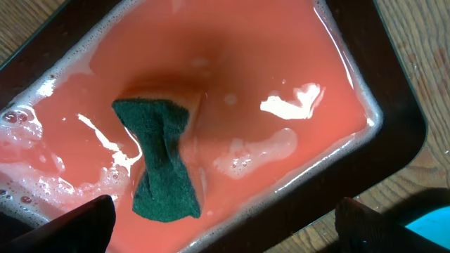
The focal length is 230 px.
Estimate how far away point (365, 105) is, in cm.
16.3
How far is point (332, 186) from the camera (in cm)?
16.4
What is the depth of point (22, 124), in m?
0.149
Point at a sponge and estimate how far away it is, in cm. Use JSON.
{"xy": [155, 113], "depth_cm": 13.0}
